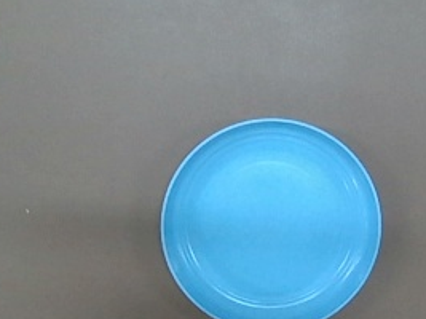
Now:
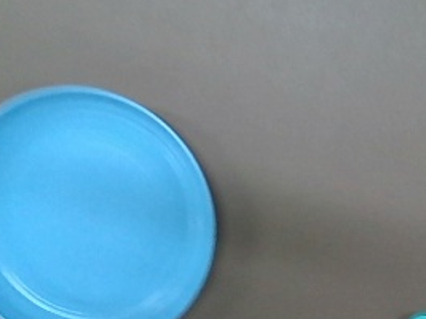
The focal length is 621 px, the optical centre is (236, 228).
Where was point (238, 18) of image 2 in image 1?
[373, 45]
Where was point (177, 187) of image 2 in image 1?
[343, 186]
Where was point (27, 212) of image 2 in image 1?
[222, 227]
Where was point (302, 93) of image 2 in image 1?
out of view
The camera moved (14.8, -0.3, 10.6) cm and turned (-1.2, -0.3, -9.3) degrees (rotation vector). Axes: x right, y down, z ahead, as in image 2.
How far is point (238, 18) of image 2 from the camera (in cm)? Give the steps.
In image 1: (373, 45)
Lens distortion: small
With the camera's turn undone = (373, 45) rotated by (1.2, 0.3, 9.3) degrees = (406, 56)
Disparity in x = 406 - 238 = 168 px
Pixels from centre = 406 - 236 = 170 px
Depth = (focal length * move right - pixels from centre * move ahead) / disparity = (621 * 14.8 - 170 * 10.6) / 168 = (9190.8 - 1802) / 168 = 7388.8 / 168 = 44.0 cm
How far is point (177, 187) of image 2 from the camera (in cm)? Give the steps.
In image 1: (343, 186)
Lens distortion: small
With the camera's turn undone = (343, 186) rotated by (1.2, 0.3, 9.3) degrees = (353, 191)
Disparity in x = 353 - 177 = 176 px
Pixels from centre = 353 - 236 = 117 px
Depth = (focal length * move right - pixels from centre * move ahead) / disparity = (621 * 14.8 - 117 * 10.6) / 176 = (9190.8 - 1240.2) / 176 = 7950.6 / 176 = 45.2 cm
